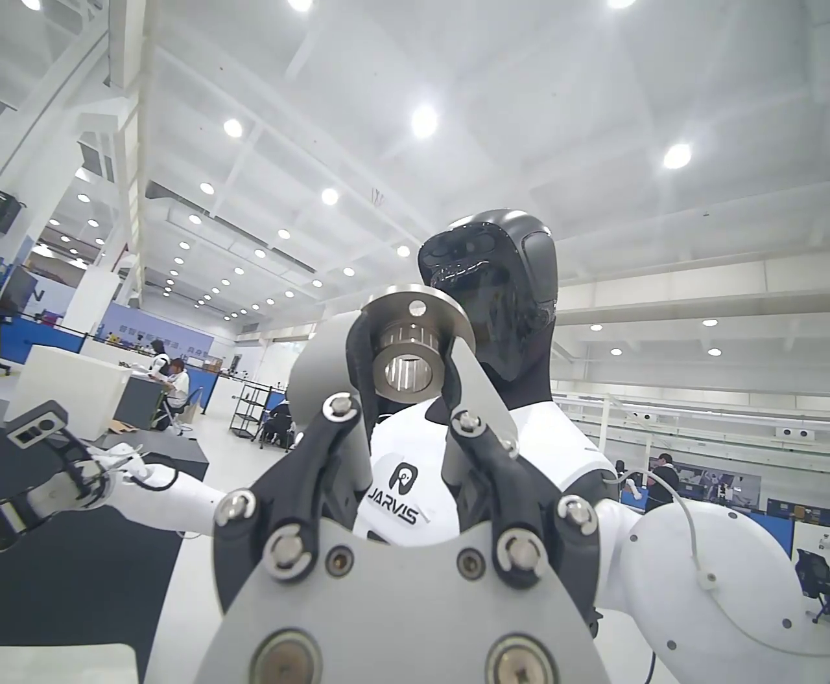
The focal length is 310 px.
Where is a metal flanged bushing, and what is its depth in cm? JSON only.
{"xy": [413, 321], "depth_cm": 12.5}
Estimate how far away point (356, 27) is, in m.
3.09
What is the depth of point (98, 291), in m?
5.54
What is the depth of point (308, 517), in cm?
6.5
